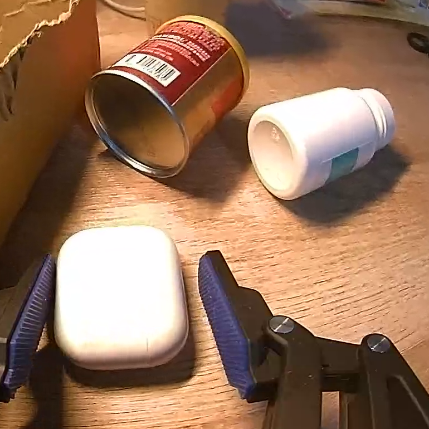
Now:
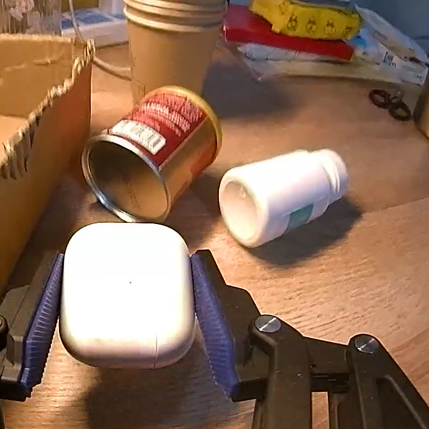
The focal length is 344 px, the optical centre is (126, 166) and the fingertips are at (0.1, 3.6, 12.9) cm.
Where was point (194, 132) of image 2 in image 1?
[215, 63]
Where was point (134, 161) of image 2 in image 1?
[145, 98]
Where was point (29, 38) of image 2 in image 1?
out of view
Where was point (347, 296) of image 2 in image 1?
[396, 261]
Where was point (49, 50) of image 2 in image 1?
out of view
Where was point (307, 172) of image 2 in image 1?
[349, 111]
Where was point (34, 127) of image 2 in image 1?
[16, 62]
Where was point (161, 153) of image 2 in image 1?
[175, 87]
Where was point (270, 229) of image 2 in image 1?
[309, 178]
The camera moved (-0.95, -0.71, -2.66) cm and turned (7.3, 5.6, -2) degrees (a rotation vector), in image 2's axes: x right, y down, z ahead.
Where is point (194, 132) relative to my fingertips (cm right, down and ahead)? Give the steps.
Same point in image 1: (215, 63)
Lens distortion: too large to triangulate
Estimated depth ≈ 17.5 cm
Right of the camera = (x − centre x) × depth ÷ focal length = (194 − 126) × 17.5 ÷ 344 = 3.5 cm
Down from the camera = (y − centre y) × depth ÷ focal length = (132 − 166) × 17.5 ÷ 344 = -1.7 cm
Offset = (right, down, depth) − fingertips = (3.5, -1.7, 17.5) − (0.1, 3.6, 12.9) = (3.4, -5.3, 4.6) cm
Is that point where the fingertips would close? no
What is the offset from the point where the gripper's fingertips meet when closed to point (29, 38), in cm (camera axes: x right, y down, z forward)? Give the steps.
Same point in image 1: out of view, so can't triangulate
Estimated depth ≈ 21.1 cm
Right of the camera ≈ -6.4 cm
Down from the camera ≈ -8.5 cm
Offset = (right, down, depth) − fingertips = (-6.4, -8.5, 21.1) − (0.1, 3.6, 12.9) = (-6.5, -12.1, 8.2) cm
Is that point where the fingertips would close? no
